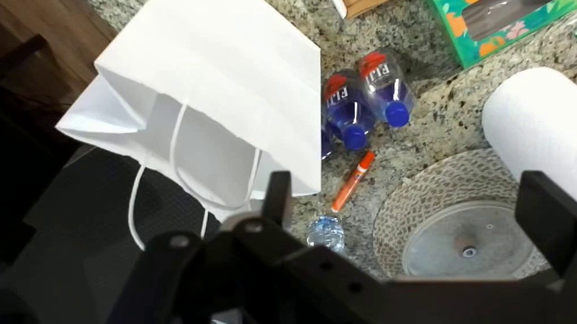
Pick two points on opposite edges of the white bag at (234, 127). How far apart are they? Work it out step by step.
Physical size ≈ 22.3 cm
Edges: (122, 30), (310, 193)
Size in the image = √((310 - 122)² + (193 - 30)²) = 249 px
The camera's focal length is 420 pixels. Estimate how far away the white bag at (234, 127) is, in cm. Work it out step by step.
Depth = focal length · physical size / size in the image = 420 · 22.3 / 249 = 37.6 cm
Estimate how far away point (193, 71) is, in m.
0.390
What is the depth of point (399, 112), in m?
0.562
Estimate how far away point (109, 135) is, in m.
0.374
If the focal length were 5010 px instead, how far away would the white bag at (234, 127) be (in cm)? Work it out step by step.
Depth = focal length · physical size / size in the image = 5010 · 22.3 / 249 = 448.7 cm
